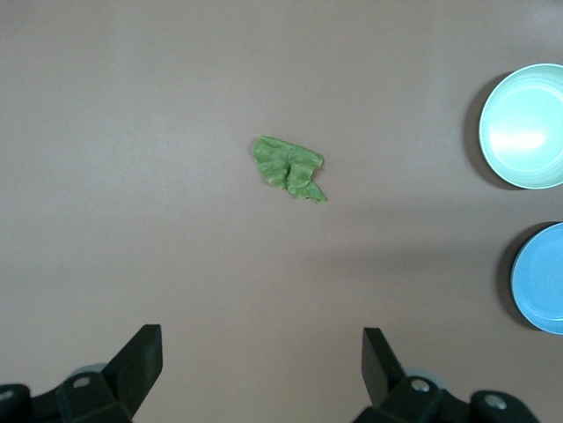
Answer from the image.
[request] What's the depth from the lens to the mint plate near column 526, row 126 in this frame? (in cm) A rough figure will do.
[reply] 56 cm
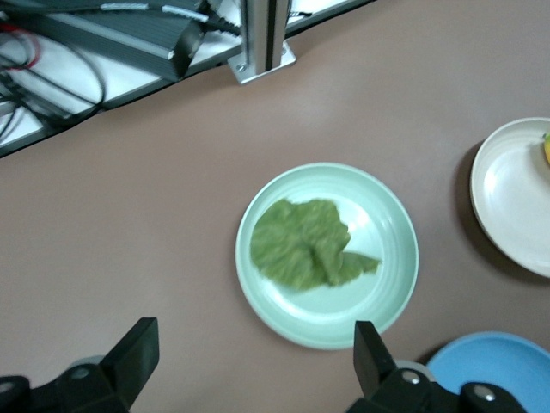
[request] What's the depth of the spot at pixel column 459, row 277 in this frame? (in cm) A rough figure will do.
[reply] 38 cm
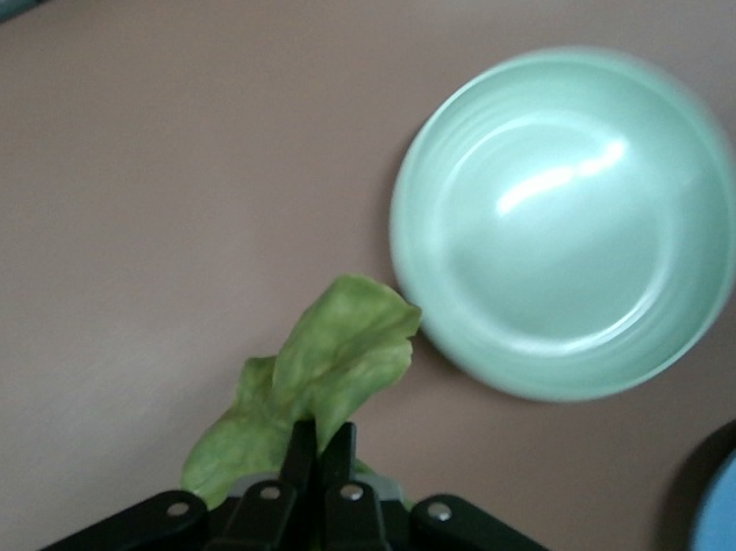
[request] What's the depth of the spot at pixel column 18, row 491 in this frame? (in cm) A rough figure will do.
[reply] 32 cm
